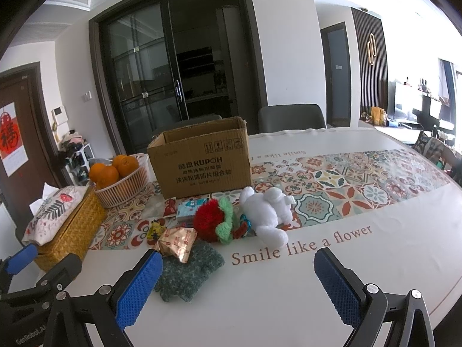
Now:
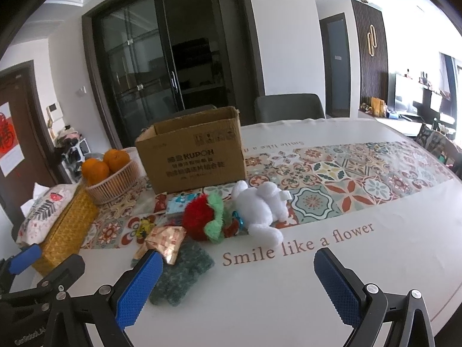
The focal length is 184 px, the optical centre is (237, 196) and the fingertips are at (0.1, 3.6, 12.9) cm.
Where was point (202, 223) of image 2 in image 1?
[213, 225]
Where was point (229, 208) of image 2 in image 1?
[237, 212]
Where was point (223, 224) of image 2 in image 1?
[232, 226]
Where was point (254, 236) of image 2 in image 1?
[261, 237]
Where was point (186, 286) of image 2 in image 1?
[199, 283]
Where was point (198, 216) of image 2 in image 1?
[208, 219]
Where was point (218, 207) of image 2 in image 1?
[228, 211]
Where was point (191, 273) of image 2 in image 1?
[203, 271]
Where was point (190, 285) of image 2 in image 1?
[202, 282]
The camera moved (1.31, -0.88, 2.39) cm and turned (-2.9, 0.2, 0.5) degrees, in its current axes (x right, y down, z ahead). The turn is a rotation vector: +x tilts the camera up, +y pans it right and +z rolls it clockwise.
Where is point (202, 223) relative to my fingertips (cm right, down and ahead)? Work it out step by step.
Match in image 1: (213, 225)
Lens distortion: small
Corrected for the turn = (213, 225) rotated by (2.9, -0.2, -0.5) degrees = (213, 216)
Disparity in x = 213 - 202 = 11 px
Pixels from centre = 213 - 237 = -24 px
Depth = (focal length * move right - pixels from centre * move ahead) / disparity = (184 * 1.31 - (-24) * 2.39) / 11 = (241.04 - (-57.36)) / 11 = 298.4 / 11 = 27.1 cm
Right of the camera = (x - centre x) * depth / focal length = (202 - 237) * 27.1 / 184 = -5.2 cm
Down from the camera = (y - centre y) * depth / focal length = (223 - 196) * 27.1 / 184 = 4.0 cm
From the fingertips = (right, down, depth) - fingertips = (-5.2, 4.0, 27.1) - (0.1, 3.6, 12.9) = (-5.3, 0.4, 14.2) cm
Between the fingers? no
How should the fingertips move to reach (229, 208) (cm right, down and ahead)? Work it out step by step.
Match in image 1: (237, 212)
Lens distortion: small
Corrected for the turn = (237, 212) rotated by (2.9, -0.2, -0.5) degrees = (236, 203)
Disparity in x = 236 - 229 = 7 px, too small to triangulate
Estimated depth: about 31.6 cm
Right of the camera = (x - centre x) * depth / focal length = (229 - 237) * 31.6 / 184 = -1.4 cm
Down from the camera = (y - centre y) * depth / focal length = (208 - 196) * 31.6 / 184 = 2.1 cm
From the fingertips = (right, down, depth) - fingertips = (-1.4, 2.1, 31.6) - (0.1, 3.6, 12.9) = (-1.5, -1.5, 18.7) cm
Between the fingers? no
